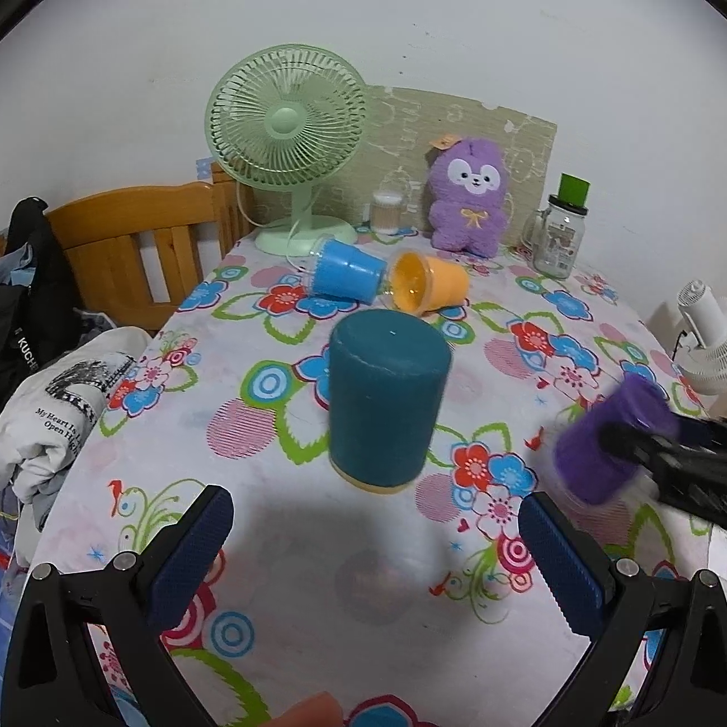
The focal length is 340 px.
Figure out whether the green fan or the purple plush toy is nearer the camera. Reply in plain English.
Answer:
That would be the green fan.
What's the blue cup at column 345, row 272's width? Roughly is fine. Reply in plain English.
Answer:
Maybe 76 mm.
Which of these two is further from the camera: the teal cup at column 387, row 409, the cotton-swab jar? Reply in plain English.
Answer:
The cotton-swab jar is further away.
As seen in the photo, which lies farther from the camera: the wooden chair or the blue cup at column 345, row 272? Reply in plain English.
Answer:
The wooden chair, I'd say.
